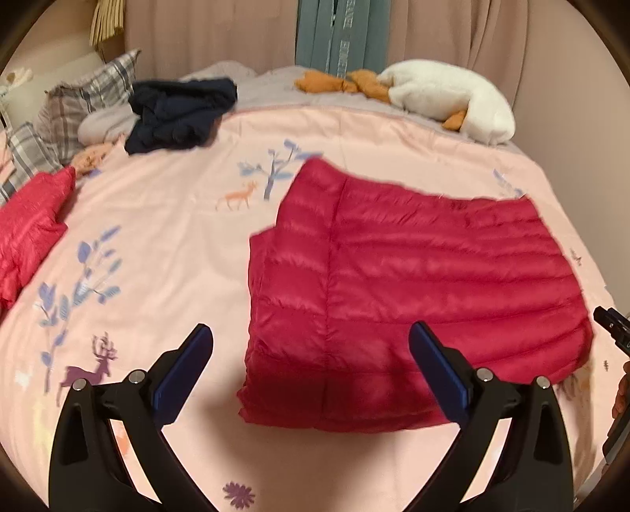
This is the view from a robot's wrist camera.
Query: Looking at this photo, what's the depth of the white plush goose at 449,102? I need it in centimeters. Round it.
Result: Around 52 centimeters.
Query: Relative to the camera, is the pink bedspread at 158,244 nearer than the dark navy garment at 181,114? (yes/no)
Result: Yes.
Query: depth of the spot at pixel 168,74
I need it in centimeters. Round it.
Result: It's 86 centimeters away.
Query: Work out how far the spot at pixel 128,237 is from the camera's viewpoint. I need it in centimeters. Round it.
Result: Close to 29 centimeters.
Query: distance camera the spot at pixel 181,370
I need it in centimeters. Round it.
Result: I'd say 8 centimeters.
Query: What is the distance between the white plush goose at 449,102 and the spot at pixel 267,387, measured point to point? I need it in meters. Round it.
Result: The distance is about 0.79 meters.
